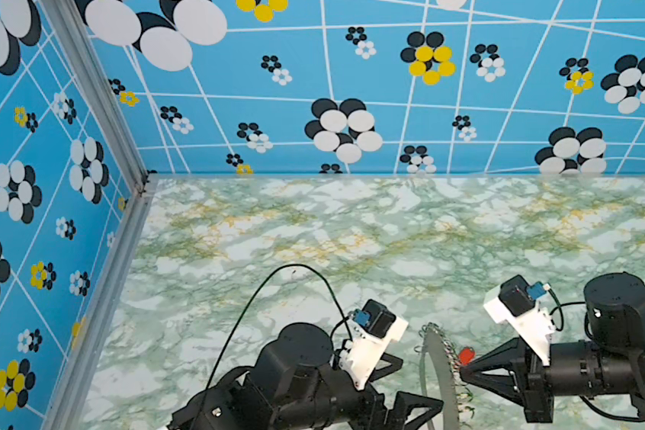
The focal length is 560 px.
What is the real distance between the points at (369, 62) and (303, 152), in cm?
26.6
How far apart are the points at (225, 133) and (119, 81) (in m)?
0.221
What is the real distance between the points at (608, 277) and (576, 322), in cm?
46.4
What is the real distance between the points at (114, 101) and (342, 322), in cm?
77.1
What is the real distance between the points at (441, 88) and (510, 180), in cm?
27.0
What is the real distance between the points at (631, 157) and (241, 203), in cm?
84.4
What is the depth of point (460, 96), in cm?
111.6
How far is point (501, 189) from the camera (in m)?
1.205
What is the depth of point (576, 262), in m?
1.083
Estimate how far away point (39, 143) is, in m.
0.909
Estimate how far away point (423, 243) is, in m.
1.110
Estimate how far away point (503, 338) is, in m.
0.982
